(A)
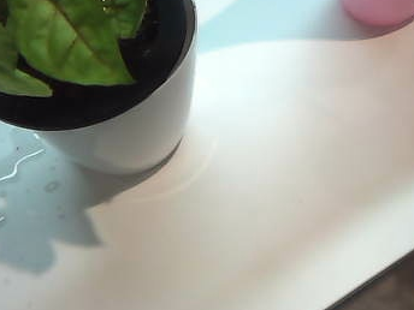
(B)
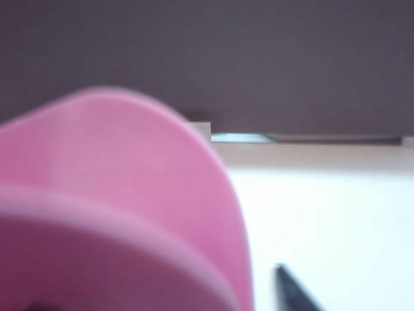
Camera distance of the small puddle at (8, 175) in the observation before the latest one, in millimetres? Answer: 436
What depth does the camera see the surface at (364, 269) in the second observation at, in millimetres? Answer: 307
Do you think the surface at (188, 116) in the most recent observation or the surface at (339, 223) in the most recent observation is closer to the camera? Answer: surface at (339, 223) in the most recent observation
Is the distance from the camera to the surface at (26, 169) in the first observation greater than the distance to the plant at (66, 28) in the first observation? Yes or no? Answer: yes
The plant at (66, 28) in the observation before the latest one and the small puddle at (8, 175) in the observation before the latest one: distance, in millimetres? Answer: 224
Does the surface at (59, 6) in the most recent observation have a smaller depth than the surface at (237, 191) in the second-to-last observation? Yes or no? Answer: no
